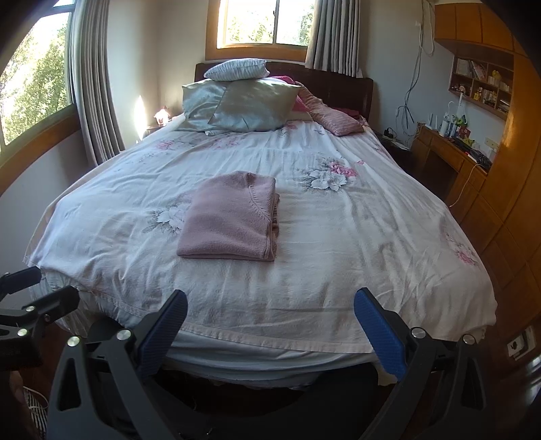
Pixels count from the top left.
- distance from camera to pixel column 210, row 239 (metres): 0.436
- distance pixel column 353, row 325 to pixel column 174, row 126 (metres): 1.397
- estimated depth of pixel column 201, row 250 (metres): 0.427
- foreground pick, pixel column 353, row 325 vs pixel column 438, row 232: pixel column 353, row 325
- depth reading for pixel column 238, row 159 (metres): 0.795
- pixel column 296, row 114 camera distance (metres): 1.224
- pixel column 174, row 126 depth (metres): 1.130
